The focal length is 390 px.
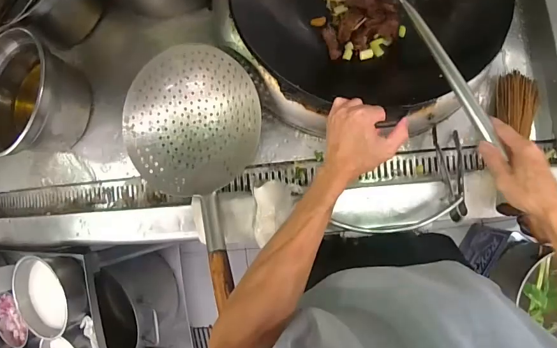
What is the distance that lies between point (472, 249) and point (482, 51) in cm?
82.5

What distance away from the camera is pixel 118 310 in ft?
3.99

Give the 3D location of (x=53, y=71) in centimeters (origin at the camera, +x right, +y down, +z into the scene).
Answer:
(-41.2, -17.5, 60.1)

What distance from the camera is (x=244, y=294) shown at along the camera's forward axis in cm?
39.4

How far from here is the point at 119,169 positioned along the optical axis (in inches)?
29.70

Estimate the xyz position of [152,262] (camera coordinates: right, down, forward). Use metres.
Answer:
(-0.367, 0.247, 1.058)

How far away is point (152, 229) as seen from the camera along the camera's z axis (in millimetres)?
661

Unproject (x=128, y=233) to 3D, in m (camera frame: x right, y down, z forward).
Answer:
(-0.280, 0.106, 0.680)

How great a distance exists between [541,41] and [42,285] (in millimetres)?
1086

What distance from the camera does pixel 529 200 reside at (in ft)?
1.15

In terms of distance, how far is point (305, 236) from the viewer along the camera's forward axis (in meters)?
0.44

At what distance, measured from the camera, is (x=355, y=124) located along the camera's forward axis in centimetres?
47.2

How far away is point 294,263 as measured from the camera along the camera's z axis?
1.395 feet

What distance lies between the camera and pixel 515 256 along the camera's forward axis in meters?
0.94
